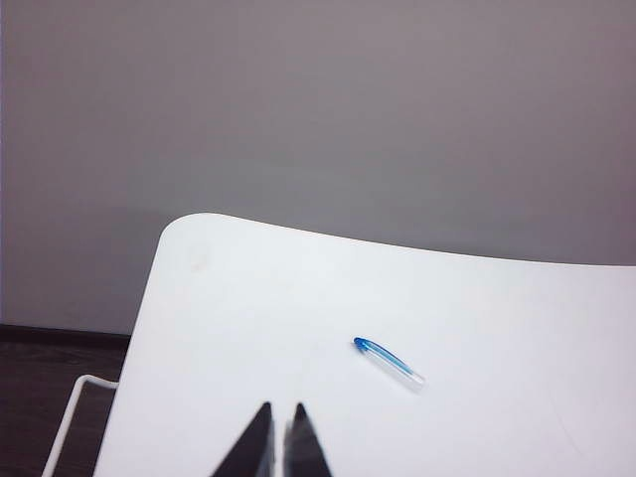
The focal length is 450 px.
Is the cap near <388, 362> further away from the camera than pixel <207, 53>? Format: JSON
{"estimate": false}
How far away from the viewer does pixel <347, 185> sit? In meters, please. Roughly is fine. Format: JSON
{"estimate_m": 0.75}
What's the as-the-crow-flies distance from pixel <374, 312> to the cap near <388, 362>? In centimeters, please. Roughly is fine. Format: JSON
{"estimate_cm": 5}
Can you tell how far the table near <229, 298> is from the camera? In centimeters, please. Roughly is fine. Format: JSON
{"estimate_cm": 39}
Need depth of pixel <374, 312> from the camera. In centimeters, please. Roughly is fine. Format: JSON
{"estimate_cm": 41}
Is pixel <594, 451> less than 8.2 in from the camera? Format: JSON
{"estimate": false}
